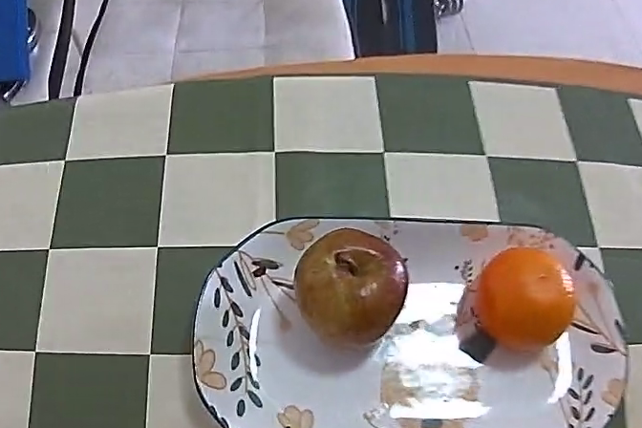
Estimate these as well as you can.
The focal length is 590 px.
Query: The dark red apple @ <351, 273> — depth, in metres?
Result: approx. 0.313 metres
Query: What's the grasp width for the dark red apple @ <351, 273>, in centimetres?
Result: approx. 6.2 centimetres
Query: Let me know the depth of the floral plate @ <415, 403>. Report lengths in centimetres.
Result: approx. 33.9 centimetres
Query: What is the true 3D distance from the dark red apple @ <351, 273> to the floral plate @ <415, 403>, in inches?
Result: approx. 3.7 inches
